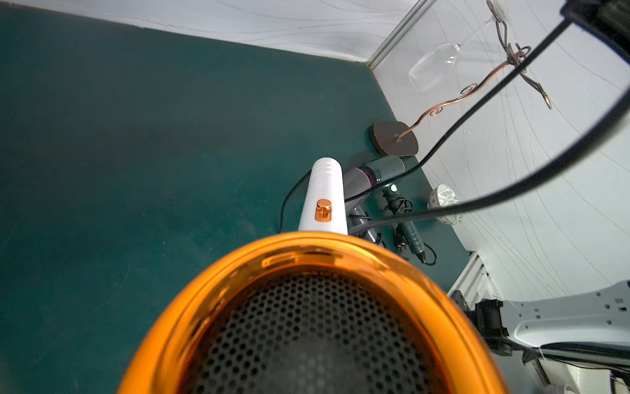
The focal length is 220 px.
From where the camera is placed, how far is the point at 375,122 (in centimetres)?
65.9

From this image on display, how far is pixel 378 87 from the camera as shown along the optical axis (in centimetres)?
78.6

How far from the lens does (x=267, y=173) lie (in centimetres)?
42.5

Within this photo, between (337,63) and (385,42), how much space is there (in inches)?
8.51

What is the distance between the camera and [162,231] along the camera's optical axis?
30.7 cm

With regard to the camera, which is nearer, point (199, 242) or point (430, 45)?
point (199, 242)

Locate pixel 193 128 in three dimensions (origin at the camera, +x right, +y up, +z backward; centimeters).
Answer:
(-20.4, 10.0, -38.1)

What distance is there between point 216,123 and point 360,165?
1.055ft

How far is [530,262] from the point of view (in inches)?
25.12

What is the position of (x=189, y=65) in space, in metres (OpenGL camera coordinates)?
(-0.233, 0.223, -0.422)

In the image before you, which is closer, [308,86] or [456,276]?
[308,86]

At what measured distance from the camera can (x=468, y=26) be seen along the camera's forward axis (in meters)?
0.620

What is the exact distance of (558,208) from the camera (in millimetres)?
569

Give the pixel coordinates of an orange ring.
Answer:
(306, 246)

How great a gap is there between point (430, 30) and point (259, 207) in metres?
0.743

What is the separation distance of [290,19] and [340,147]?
31.2 cm

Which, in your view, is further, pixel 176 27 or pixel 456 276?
pixel 456 276

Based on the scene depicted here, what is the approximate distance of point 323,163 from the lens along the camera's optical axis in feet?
0.482
